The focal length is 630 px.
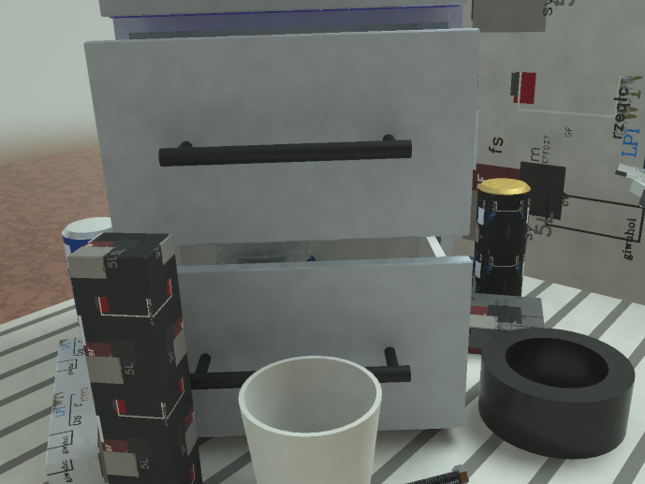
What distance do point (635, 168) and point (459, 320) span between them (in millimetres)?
488

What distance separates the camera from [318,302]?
43.7cm

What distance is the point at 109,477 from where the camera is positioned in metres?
0.39

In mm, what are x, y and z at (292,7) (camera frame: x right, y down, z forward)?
(-20, -156, 425)

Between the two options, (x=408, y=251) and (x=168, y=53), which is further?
(x=408, y=251)

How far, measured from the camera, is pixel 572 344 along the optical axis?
52.0cm

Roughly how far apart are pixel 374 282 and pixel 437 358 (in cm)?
7.6

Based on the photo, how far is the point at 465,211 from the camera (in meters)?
0.43

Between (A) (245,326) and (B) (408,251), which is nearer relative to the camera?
(A) (245,326)

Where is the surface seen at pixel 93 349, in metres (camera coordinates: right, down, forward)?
(-0.131, 0.061, 0.361)

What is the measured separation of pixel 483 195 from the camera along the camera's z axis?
657 millimetres

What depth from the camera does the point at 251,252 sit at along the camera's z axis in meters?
0.47

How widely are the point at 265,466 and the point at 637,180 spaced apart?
59.2cm

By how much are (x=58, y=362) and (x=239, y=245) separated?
7.52 inches

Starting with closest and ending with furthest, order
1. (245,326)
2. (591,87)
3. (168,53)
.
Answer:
(168,53) < (245,326) < (591,87)

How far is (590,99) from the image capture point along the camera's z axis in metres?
0.86

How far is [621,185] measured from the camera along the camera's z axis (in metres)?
0.87
